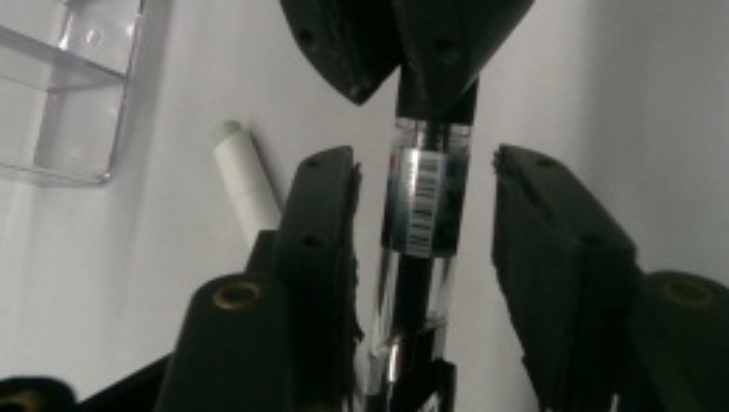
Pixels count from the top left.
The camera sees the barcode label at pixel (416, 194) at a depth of 87 millimetres.
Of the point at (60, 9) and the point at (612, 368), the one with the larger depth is the point at (60, 9).
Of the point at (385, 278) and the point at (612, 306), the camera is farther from the point at (385, 278).
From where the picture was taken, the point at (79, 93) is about 231 millimetres away.
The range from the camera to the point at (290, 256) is 73 millimetres.
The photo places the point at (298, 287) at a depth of 73 millimetres.
